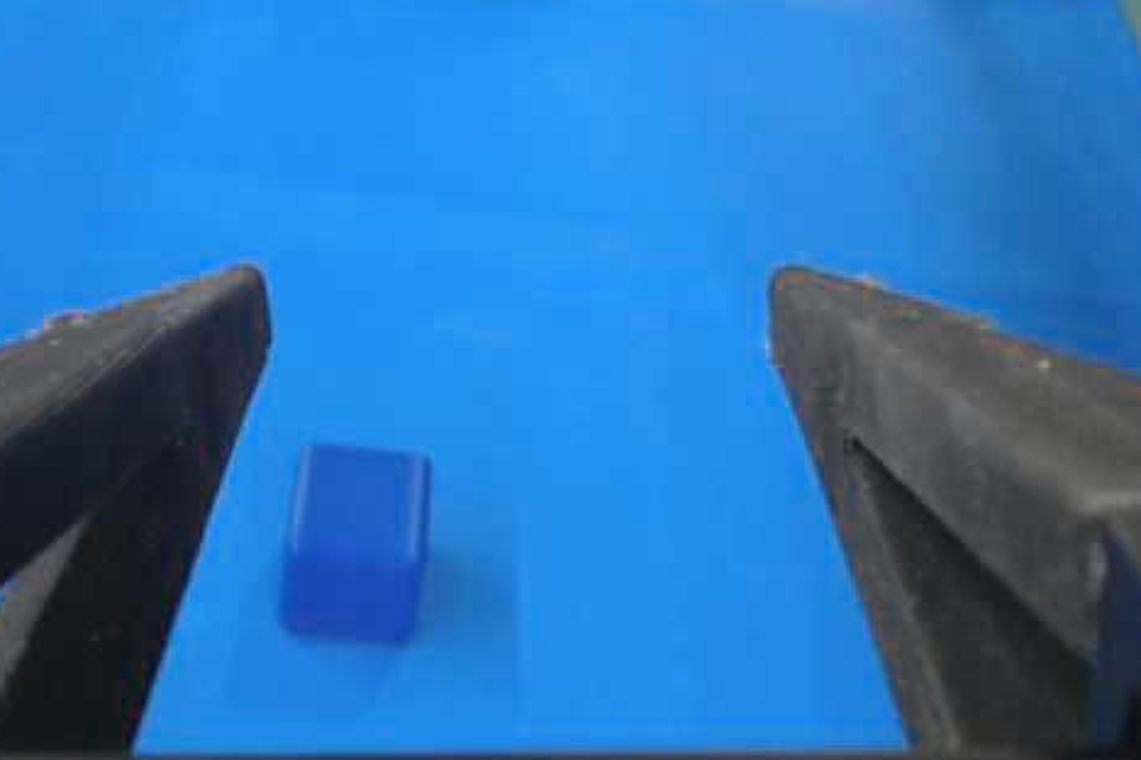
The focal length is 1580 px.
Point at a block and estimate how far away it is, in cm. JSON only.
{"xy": [357, 537], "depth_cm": 42.6}
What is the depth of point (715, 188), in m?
0.650
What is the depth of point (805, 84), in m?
0.722
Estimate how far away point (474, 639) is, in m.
0.456
